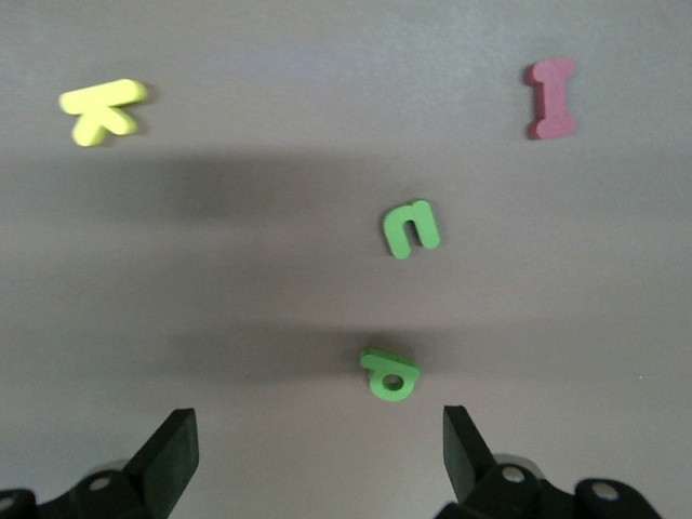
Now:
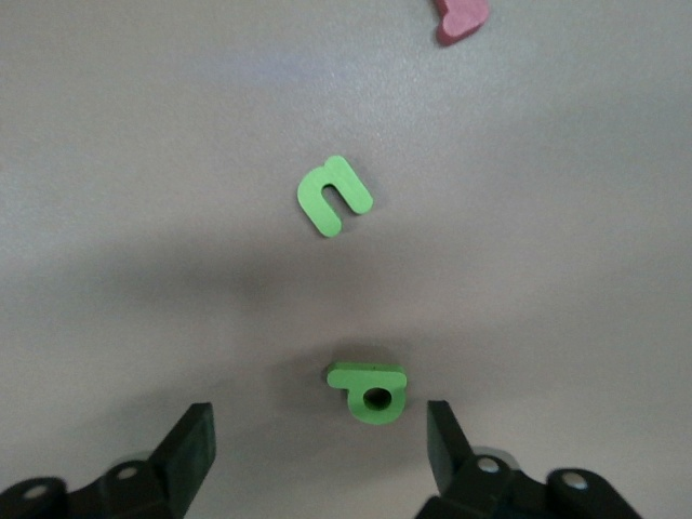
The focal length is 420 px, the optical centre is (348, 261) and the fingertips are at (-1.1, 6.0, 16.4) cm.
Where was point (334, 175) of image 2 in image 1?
[417, 215]
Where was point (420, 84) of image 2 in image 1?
[503, 163]
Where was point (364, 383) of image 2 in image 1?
[387, 369]
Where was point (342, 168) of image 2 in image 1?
[425, 211]
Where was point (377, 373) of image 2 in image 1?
[398, 364]
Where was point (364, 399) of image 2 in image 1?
[383, 380]
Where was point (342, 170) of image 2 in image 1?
[424, 213]
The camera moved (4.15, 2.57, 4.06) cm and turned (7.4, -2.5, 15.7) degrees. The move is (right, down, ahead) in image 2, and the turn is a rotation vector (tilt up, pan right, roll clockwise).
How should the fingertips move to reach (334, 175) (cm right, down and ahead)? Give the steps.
Match in image 1: (417, 215)
Lens distortion: small
Without the rotation = (417, 215) rotated by (-7.4, 2.5, -15.7) degrees = (427, 249)
Parallax in x = 427 − 334 = 93 px
Pixels from centre = 427 − 348 = 79 px
Depth = (focal length × move right − pixels from centre × move ahead) ÷ parallax = (420 × 4.15 − 79 × 4.06) ÷ 93 = (1743 − 320.74) ÷ 93 = 1422.26 ÷ 93 = 15.3 cm
Right of the camera = (x − centre x) × depth ÷ focal length = (334 − 348) × 15.3 ÷ 420 = -0.5 cm
Down from the camera = (y − centre y) × depth ÷ focal length = (175 − 261) × 15.3 ÷ 420 = -3.1 cm
From the fingertips = (right, down, depth) − fingertips = (-0.5, -3.1, 15.3) − (-1.1, 6.0, 16.4) = (0.6, -9.1, -1.1) cm
Between the fingers? no
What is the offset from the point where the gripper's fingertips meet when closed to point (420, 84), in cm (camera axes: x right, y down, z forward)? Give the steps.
Match in image 1: (503, 163)
Lens distortion: small
Without the rotation = (503, 163) rotated by (-7.4, 2.5, -15.7) degrees = (495, 177)
Parallax in y = 177 − 84 = 93 px
Pixels from centre = 177 − 261 = -84 px
Depth = (focal length × move down − pixels from centre × move ahead) ÷ parallax = (420 × 2.57 − (-84) × 4.06) ÷ 93 = (1079.4 − (-341.04)) ÷ 93 = 1420.44 ÷ 93 = 15.3 cm
Right of the camera = (x − centre x) × depth ÷ focal length = (420 − 348) × 15.3 ÷ 420 = 2.6 cm
Down from the camera = (y − centre y) × depth ÷ focal length = (84 − 261) × 15.3 ÷ 420 = -6.4 cm
From the fingertips = (right, down, depth) − fingertips = (2.6, -6.4, 15.3) − (-1.1, 6.0, 16.4) = (3.7, -12.4, -1.1) cm
Between the fingers? no
